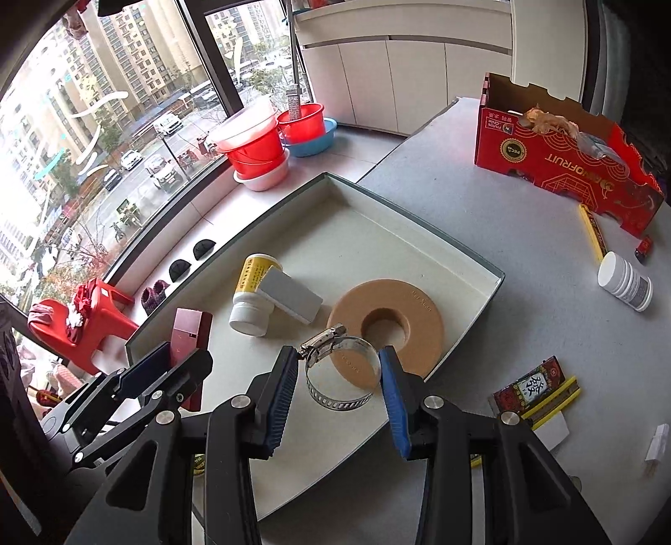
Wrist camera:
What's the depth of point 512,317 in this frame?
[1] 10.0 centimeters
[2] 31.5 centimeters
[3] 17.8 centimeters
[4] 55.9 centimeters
3

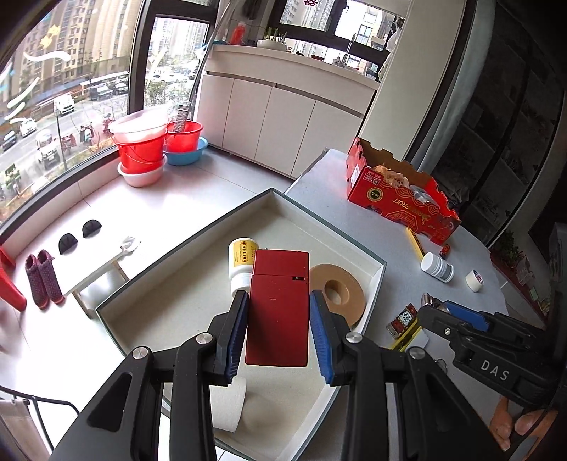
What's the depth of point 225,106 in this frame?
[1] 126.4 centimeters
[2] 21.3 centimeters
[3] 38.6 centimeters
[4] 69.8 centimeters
1

